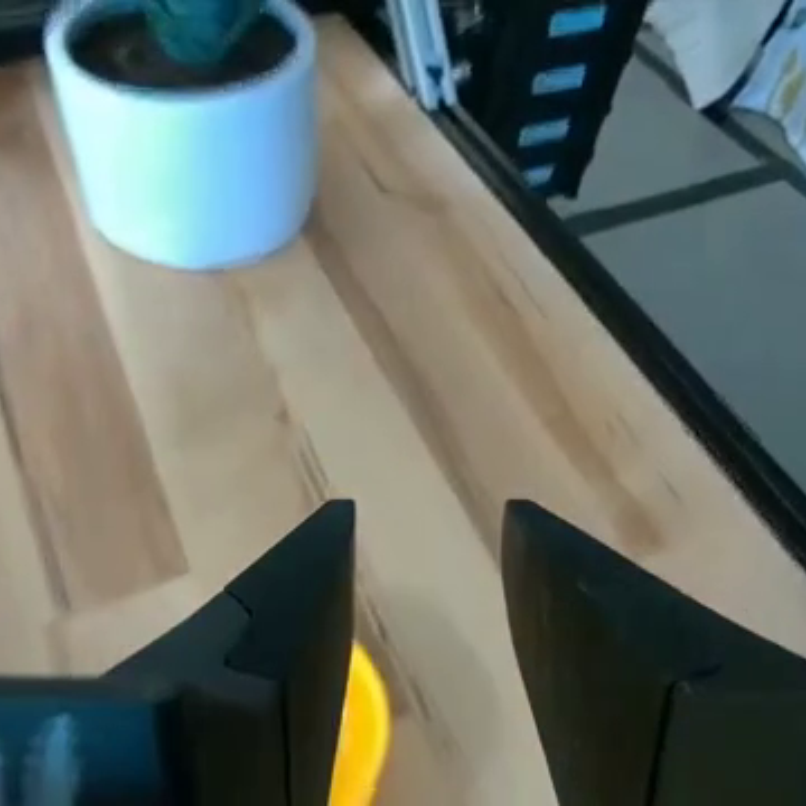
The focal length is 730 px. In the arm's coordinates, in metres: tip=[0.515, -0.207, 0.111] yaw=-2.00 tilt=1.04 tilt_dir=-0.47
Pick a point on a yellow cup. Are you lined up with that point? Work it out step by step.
Yellow cup: at (366, 730)
Where the gripper would land if lowered straight down: (388, 741)
Offset right in the picture ≈ -0.006 m
Offset up in the picture ≈ 0.002 m
Picture right, in the arm's axes = (cos(yaw), sin(yaw)) = (cos(-2.00), sin(-2.00)) = (-0.416, -0.909)
Picture up, in the arm's axes = (-sin(yaw), cos(yaw)) = (0.909, -0.416)
Move = offset right × picture right + offset up × picture up = -0.006 × (-0.416, -0.909) + 0.002 × (0.909, -0.416) = (0.004, 0.005) m
Target = tip + move = (0.515, -0.207) + (0.004, 0.005) = (0.519, -0.202) m
Length of the move = √(0.004² + 0.005²) = 0.006 m
Lined up (within 0.02 m)? 0.006 < 0.02, so yes
